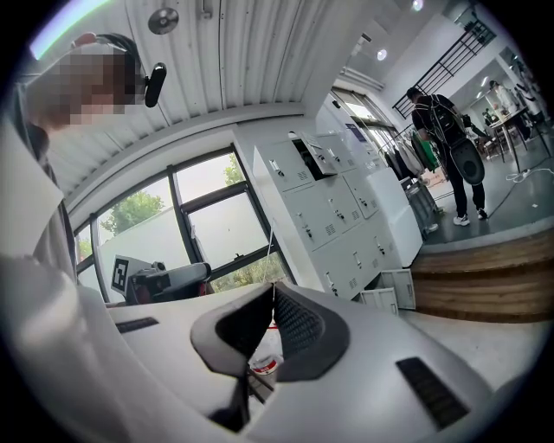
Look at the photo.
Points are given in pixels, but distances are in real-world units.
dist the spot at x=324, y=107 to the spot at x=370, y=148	1.21 m.
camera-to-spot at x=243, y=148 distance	1.42 m.
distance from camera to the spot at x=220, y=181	1.57 m.
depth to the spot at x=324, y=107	2.02 m.
